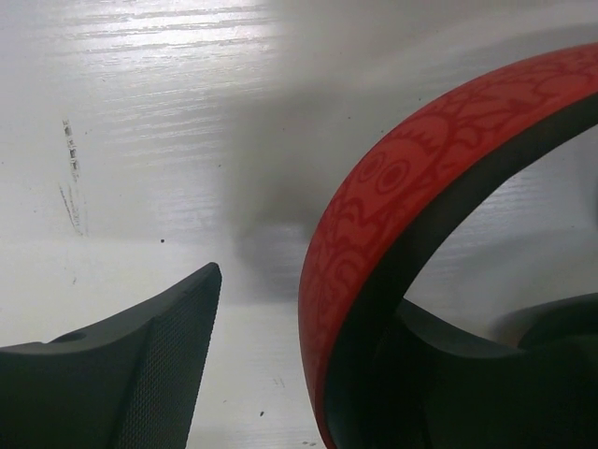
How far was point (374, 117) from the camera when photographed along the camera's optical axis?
134mm

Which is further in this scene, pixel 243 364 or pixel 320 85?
pixel 243 364

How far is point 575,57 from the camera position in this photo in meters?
0.07

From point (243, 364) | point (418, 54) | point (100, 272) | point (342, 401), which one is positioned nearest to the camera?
point (342, 401)

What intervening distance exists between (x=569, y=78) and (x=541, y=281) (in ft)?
0.43

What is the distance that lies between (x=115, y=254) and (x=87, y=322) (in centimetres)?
5.0

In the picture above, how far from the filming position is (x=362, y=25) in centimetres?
11.9

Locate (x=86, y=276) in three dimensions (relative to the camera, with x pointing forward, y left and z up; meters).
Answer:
(0.173, 0.101, -0.023)

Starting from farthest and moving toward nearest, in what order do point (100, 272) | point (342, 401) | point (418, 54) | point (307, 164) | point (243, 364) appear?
point (243, 364)
point (100, 272)
point (307, 164)
point (418, 54)
point (342, 401)

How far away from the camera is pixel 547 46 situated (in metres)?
0.12

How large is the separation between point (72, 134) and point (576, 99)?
15.5 centimetres

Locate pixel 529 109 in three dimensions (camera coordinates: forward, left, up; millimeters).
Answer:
(69, -44, 22)

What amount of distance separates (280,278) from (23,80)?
12.5 centimetres

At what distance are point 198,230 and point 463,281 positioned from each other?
0.408 ft

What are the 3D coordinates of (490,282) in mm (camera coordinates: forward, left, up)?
(173, -90, -26)

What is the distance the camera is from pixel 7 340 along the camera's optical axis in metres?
0.20

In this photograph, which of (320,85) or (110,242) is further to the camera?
(110,242)

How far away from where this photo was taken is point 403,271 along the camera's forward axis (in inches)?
3.01

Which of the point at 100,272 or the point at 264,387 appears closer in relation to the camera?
the point at 100,272

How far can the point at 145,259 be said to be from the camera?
0.551 feet

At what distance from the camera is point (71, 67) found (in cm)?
12.6

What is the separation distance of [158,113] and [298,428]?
0.21m

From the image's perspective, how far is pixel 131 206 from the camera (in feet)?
0.50
